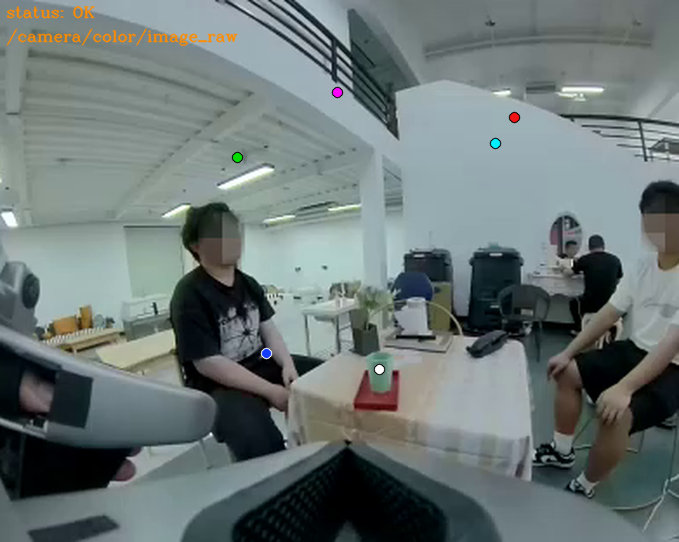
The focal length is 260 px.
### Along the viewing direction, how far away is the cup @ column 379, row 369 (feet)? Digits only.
1.9

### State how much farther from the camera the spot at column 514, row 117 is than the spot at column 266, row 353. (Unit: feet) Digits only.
6.2

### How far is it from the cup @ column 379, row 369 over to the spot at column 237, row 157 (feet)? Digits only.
11.8

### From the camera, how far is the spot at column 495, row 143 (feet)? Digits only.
10.2

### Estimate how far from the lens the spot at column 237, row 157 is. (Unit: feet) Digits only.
11.0

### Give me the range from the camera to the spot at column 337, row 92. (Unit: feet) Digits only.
8.1

